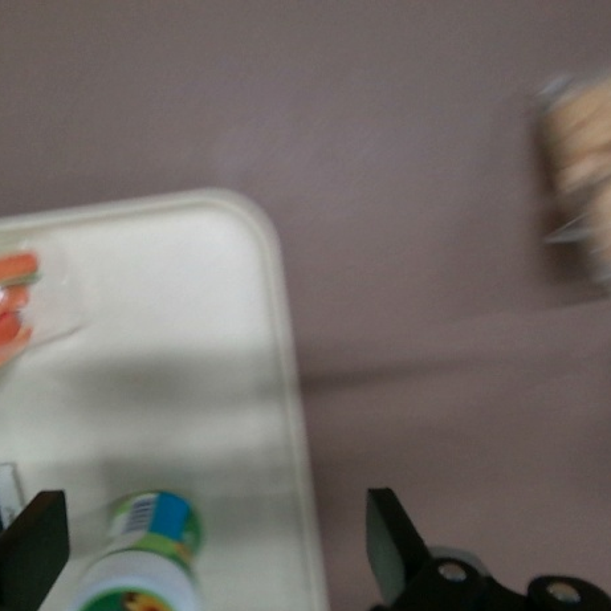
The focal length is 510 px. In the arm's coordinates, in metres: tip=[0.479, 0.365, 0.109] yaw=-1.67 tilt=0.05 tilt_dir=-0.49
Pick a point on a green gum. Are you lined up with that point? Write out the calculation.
Green gum: at (142, 585)
Where the gripper would land: (232, 400)
Error right in the image ≈ -0.034 m
Error up in the image ≈ -0.053 m
Image right, in the arm's axes = (cos(yaw), sin(yaw)) = (cos(-1.67), sin(-1.67)) = (-0.099, -0.995)
Image up, in the arm's axes = (-sin(yaw), cos(yaw)) = (0.995, -0.099)
Move = error right * image right + error up * image up = -0.034 * (-0.099, -0.995) + (-0.053) * (0.995, -0.099) = (-0.049, 0.039) m
Target = tip + move = (0.479, 0.365) + (-0.049, 0.039) = (0.430, 0.404) m
Length of the move = sqrt((-0.049)^2 + 0.039^2) = 0.063 m
Lined up (within 0.02 m)? 0.063 >= 0.02, so no
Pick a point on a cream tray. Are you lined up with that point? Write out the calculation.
Cream tray: at (195, 345)
Where the gripper would land: (232, 400)
Error right in the image ≈ -0.018 m
Error up in the image ≈ 0.030 m
Image right, in the arm's axes = (cos(yaw), sin(yaw)) = (cos(-1.67), sin(-1.67)) = (-0.099, -0.995)
Image up, in the arm's axes = (-sin(yaw), cos(yaw)) = (0.995, -0.099)
Move = error right * image right + error up * image up = -0.018 * (-0.099, -0.995) + 0.030 * (0.995, -0.099) = (0.032, 0.015) m
Target = tip + move = (0.479, 0.365) + (0.032, 0.015) = (0.511, 0.380) m
Length of the move = sqrt(0.032^2 + 0.015^2) = 0.035 m
Lined up (within 0.02 m)? 0.035 >= 0.02, so no
